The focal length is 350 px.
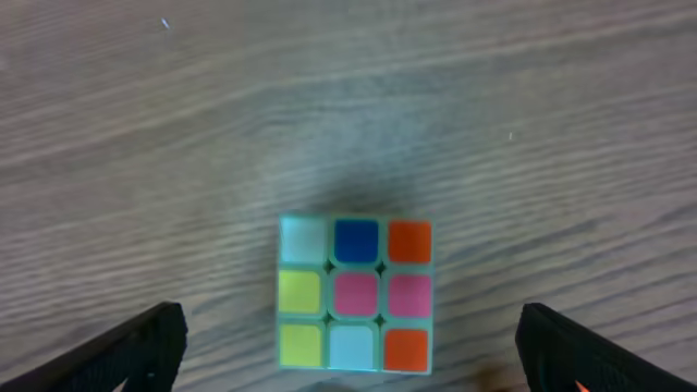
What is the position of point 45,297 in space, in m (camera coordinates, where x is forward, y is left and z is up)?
(0.193, 0.166, -0.057)

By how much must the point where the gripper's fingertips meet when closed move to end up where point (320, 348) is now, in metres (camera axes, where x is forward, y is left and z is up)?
(0.031, 0.009, -0.020)

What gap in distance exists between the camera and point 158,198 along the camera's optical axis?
0.623ft

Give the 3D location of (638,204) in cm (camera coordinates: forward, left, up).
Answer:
(17.5, -14.7, -0.5)

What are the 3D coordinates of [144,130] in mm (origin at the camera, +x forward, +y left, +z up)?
(191, 110, 35)

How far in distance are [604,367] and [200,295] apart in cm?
17.7

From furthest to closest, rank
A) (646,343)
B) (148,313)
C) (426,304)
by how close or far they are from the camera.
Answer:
1. (646,343)
2. (426,304)
3. (148,313)

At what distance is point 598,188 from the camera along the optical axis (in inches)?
6.93

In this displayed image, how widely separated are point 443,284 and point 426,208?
0.131 feet

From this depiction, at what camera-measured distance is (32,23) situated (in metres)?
0.20

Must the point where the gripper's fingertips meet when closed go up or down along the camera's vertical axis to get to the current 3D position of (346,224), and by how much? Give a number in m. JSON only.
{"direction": "up", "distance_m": 0.024}

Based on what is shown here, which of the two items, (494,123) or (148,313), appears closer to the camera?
(148,313)

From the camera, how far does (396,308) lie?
4.89 inches

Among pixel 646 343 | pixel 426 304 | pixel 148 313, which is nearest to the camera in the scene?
pixel 148 313

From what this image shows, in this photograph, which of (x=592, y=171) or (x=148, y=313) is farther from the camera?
(x=592, y=171)

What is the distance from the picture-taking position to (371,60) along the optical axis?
0.604 feet

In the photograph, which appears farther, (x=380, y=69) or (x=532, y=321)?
(x=380, y=69)

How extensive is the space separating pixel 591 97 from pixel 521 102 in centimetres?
3.5

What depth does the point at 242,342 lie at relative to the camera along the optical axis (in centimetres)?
18.6

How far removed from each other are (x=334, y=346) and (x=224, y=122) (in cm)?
12.8

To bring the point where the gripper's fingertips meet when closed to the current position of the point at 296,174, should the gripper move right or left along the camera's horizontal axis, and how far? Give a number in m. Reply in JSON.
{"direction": "left", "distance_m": 0.025}

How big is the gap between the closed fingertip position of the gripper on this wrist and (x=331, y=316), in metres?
0.03

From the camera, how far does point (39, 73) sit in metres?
0.20

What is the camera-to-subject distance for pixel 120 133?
19.2 centimetres

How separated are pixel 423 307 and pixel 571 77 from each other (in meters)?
0.14

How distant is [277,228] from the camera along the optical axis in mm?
186

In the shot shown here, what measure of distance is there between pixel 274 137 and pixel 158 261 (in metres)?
0.09
